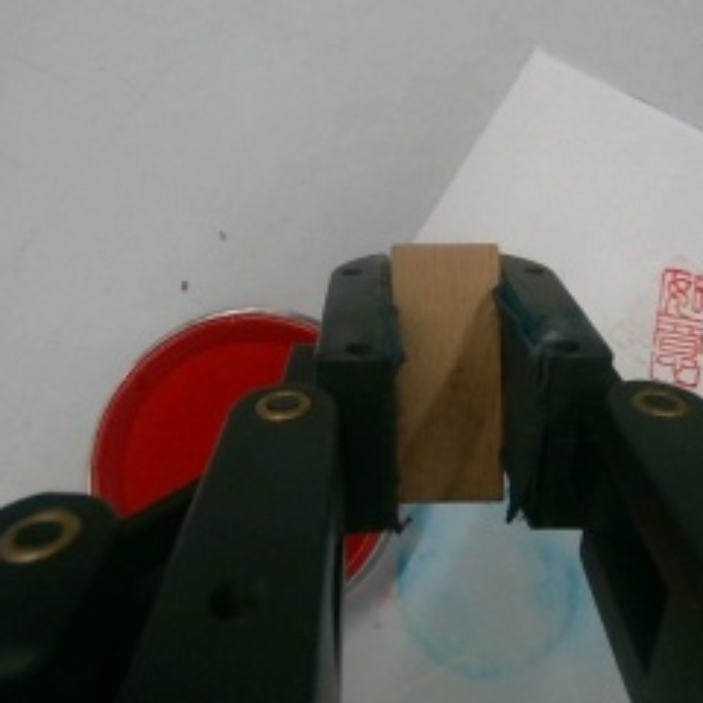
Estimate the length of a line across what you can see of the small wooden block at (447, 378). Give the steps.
Physical size ≈ 4.1 cm
Edges: (446, 244), (449, 498)
Apparent size = √((449 - 446)² + (498 - 244)²) = 254 px
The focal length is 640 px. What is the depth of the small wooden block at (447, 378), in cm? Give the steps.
Distance = focal length × physical size / apparent size = 640 × 4.1 / 254 = 10.3 cm
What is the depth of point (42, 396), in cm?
17.6
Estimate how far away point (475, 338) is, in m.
0.102
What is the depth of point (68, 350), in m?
0.179
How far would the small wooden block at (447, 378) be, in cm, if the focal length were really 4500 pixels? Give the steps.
Distance = focal length × physical size / apparent size = 4500 × 4.1 / 254 = 72.6 cm
